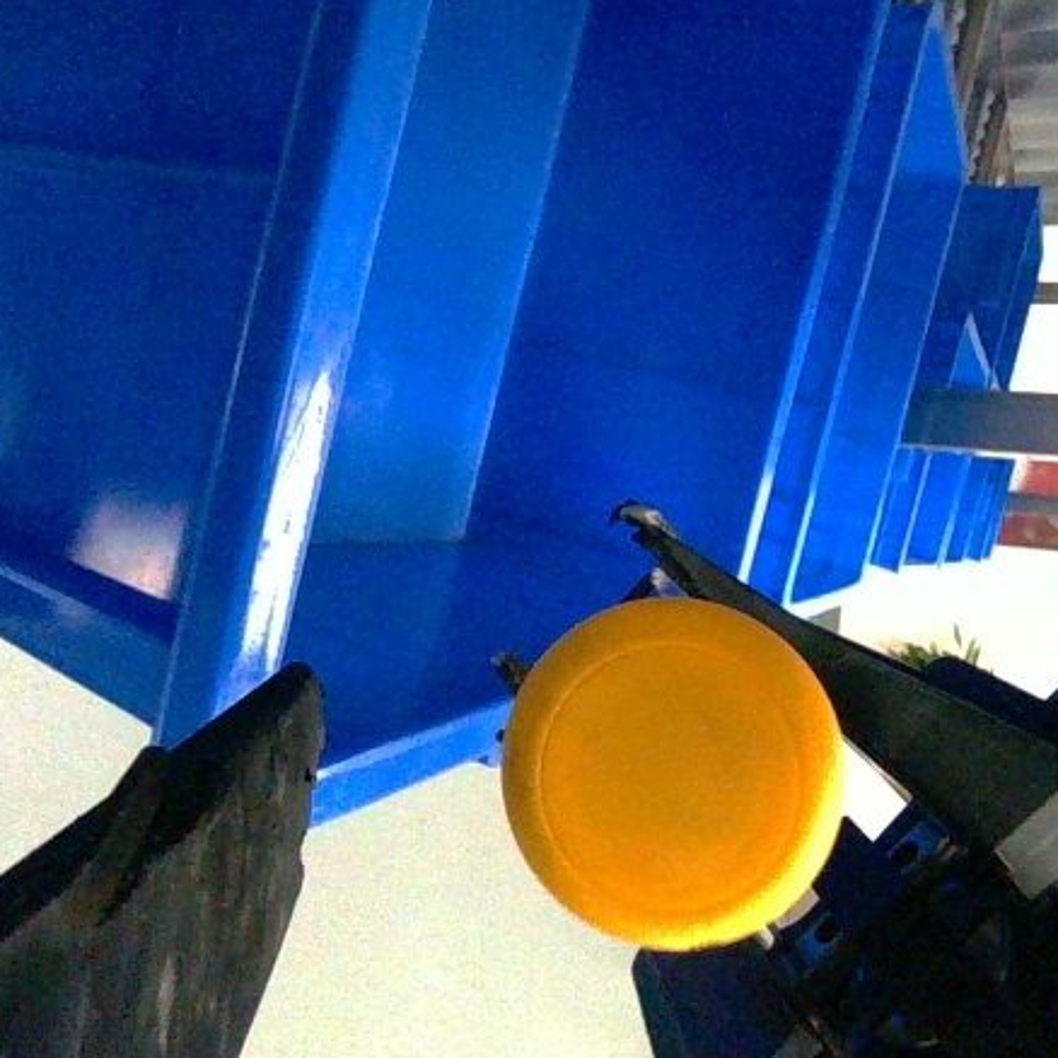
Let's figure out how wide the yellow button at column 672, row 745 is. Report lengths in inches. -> Close to 1.5 in.
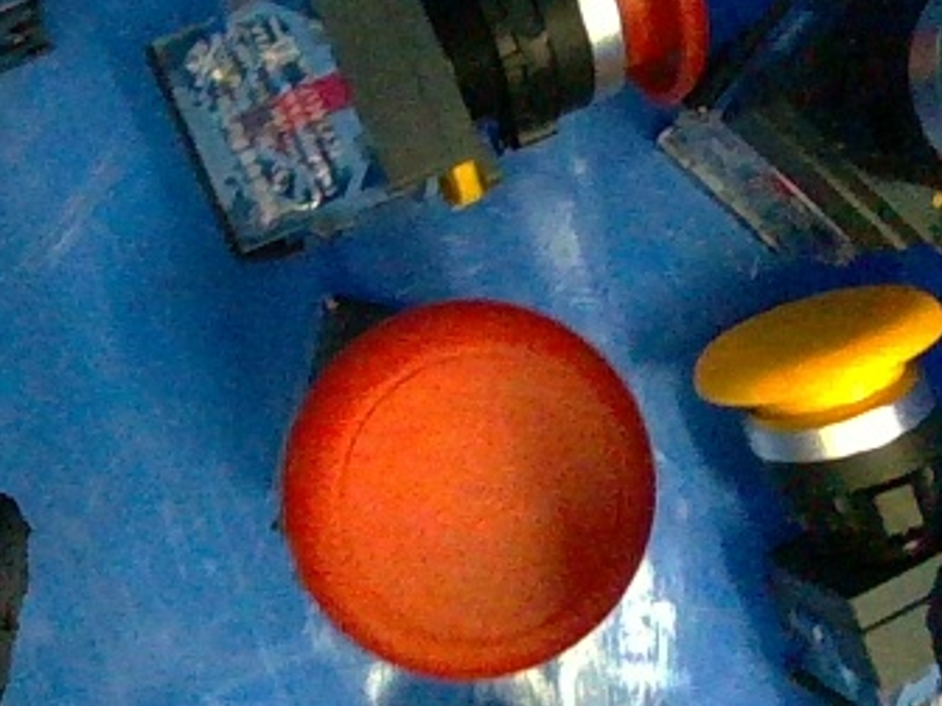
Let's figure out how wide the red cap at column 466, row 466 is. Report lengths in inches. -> Close to 1.5 in.
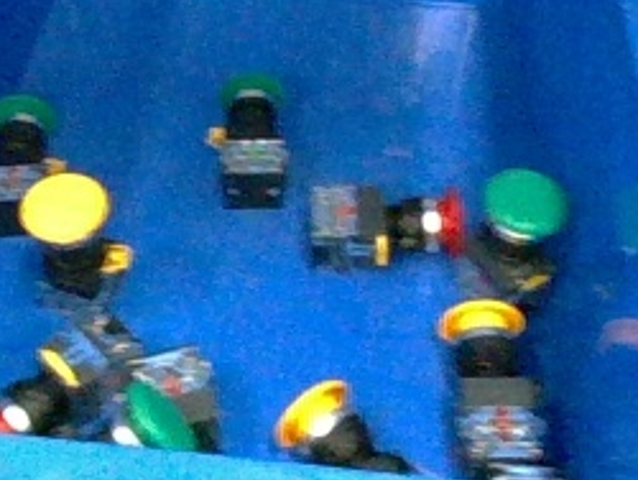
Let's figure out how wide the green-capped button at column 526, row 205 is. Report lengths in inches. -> Close to 1.5 in.
